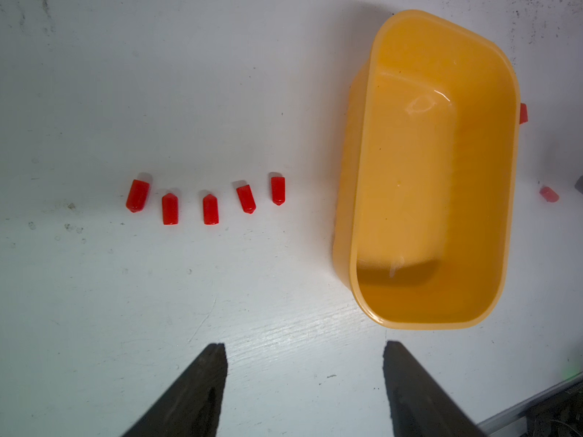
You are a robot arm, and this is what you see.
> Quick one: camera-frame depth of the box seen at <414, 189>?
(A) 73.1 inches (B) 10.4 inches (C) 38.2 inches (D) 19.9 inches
B
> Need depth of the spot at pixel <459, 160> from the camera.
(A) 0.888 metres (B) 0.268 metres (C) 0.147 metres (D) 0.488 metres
B
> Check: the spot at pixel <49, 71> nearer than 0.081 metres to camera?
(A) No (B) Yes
A
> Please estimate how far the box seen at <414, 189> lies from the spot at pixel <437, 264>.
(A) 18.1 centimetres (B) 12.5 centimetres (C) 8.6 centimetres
C
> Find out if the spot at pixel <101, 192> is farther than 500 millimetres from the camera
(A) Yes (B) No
B
